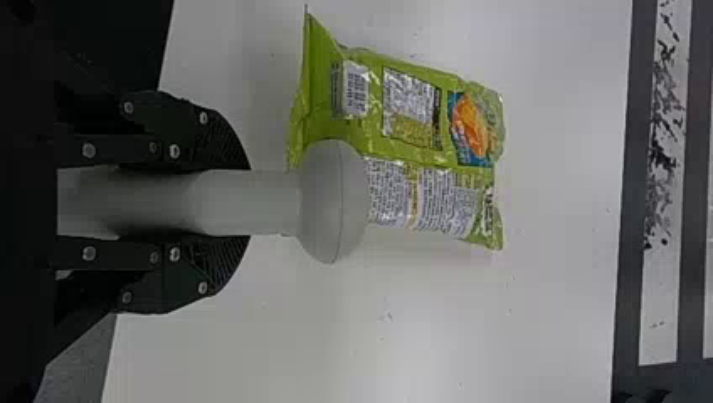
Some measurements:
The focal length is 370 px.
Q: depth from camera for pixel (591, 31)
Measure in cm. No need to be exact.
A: That's 51 cm.
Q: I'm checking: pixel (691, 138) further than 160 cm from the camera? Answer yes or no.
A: Yes.
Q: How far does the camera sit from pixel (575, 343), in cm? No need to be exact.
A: The depth is 47 cm.
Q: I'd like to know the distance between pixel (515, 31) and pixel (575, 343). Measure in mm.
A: Close to 404 mm.
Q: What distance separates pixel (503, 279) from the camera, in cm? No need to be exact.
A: 41 cm from the camera.
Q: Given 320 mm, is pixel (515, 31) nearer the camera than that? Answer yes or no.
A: No.
